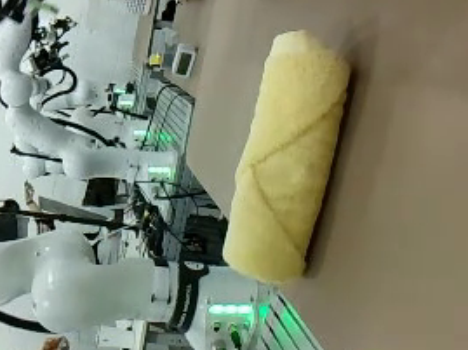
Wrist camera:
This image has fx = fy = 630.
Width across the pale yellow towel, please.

8.3 centimetres.

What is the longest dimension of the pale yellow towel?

22.8 centimetres.

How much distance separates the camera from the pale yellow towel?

54.4 centimetres.

